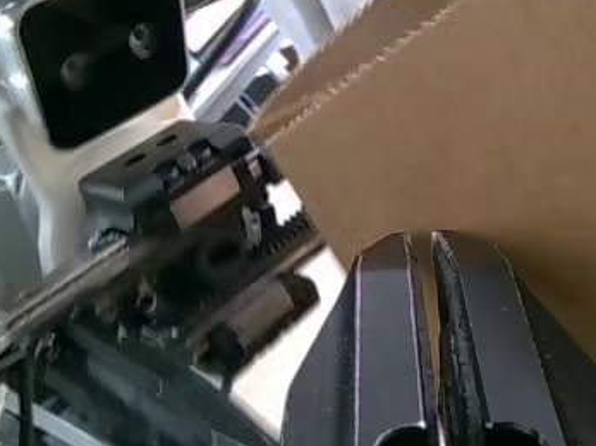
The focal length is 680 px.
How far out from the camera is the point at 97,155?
0.17 m

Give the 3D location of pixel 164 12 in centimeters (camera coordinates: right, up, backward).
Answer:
(-3.0, 4.7, -15.4)

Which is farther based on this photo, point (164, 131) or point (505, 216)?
point (164, 131)

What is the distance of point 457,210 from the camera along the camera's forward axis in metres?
0.09

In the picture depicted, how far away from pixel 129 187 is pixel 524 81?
3.71 inches

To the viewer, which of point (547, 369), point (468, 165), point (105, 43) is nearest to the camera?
point (547, 369)

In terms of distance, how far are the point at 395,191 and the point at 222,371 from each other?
0.07m

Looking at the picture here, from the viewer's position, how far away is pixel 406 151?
0.327 feet

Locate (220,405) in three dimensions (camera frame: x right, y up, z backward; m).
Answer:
(-0.016, -0.039, -0.149)

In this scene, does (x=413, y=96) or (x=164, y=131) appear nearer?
(x=413, y=96)

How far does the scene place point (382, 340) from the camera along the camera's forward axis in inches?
2.80

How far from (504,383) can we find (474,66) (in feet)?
0.14

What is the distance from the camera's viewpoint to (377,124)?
0.333 feet

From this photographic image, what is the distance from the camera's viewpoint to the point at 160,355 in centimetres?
15.6

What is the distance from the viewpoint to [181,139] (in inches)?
6.46

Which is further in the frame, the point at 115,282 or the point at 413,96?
the point at 115,282

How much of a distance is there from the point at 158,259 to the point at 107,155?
30mm

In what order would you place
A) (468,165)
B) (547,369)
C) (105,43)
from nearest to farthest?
(547,369)
(468,165)
(105,43)

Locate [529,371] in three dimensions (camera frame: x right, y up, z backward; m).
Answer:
(0.023, -0.015, -0.067)

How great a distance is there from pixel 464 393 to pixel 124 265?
110 mm

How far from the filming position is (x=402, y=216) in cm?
10.3

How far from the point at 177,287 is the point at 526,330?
106 millimetres

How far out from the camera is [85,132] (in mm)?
159
